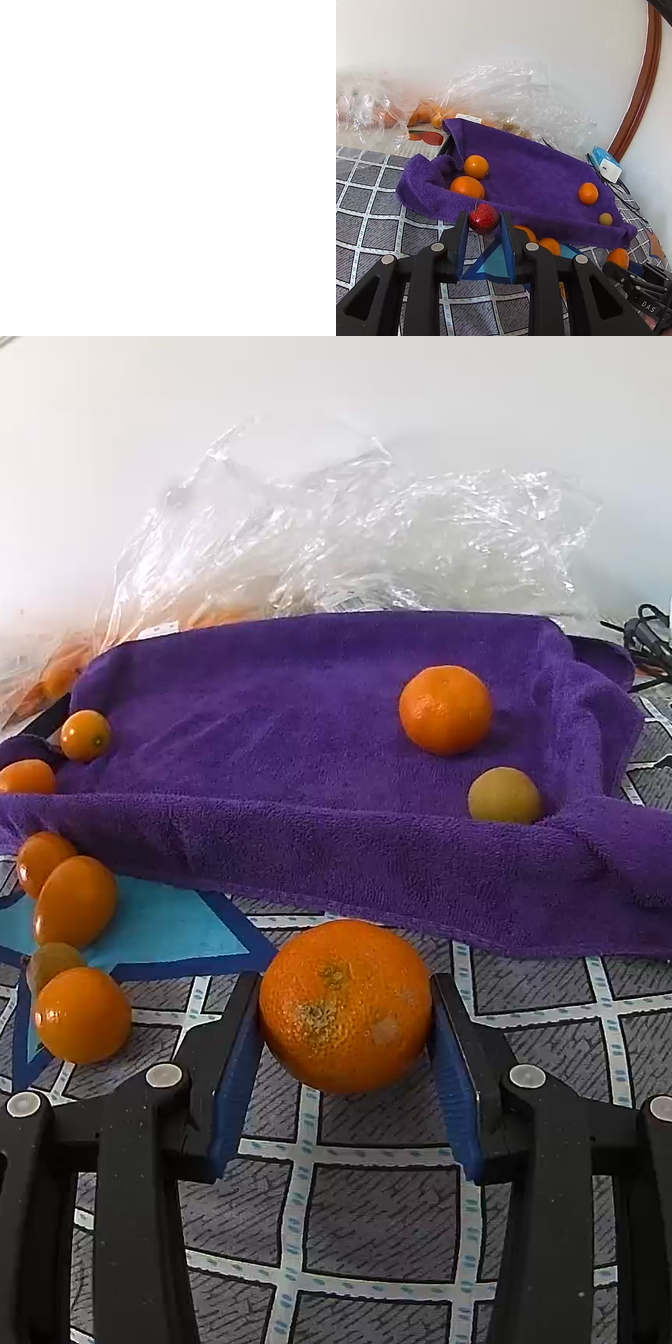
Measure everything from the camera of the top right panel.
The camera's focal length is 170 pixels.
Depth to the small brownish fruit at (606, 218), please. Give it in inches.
8.8 inches

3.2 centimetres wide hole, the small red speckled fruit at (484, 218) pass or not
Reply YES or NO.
YES

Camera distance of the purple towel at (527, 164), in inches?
12.4 inches

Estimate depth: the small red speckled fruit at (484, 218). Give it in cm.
10.9 centimetres

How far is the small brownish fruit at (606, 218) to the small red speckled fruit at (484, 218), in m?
0.247 metres

